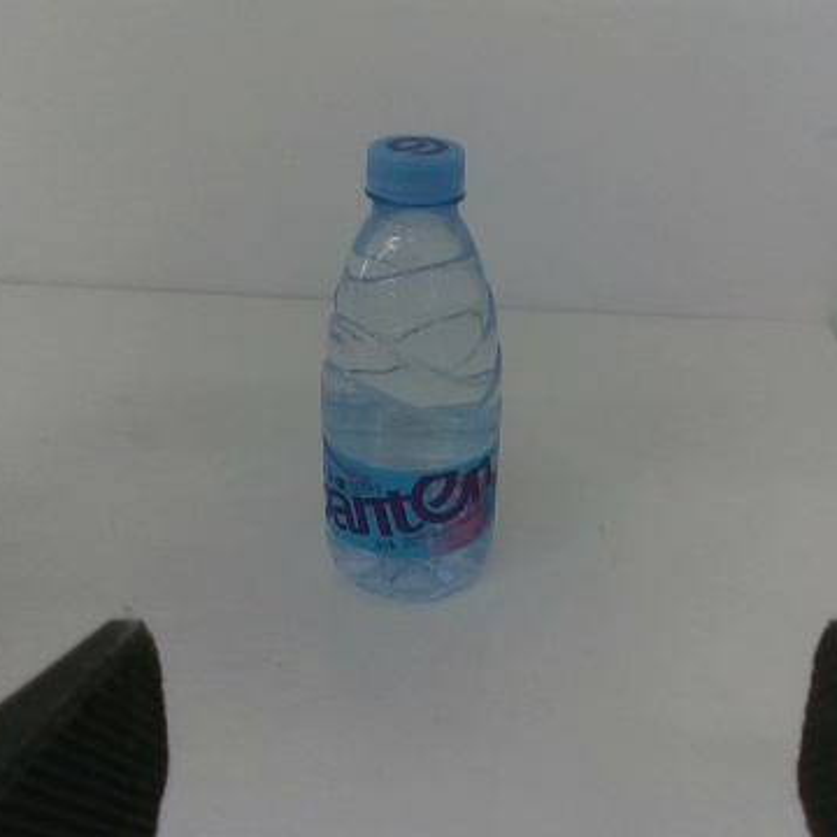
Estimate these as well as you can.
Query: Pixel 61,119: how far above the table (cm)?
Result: 9.8 centimetres
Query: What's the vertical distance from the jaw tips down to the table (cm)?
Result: 16.7 centimetres
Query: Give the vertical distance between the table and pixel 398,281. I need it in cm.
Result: 12.7 centimetres
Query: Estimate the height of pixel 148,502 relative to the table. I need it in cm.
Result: 0.0 centimetres
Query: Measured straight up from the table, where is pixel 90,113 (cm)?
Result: 10.2 centimetres
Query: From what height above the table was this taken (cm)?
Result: 25.2 centimetres
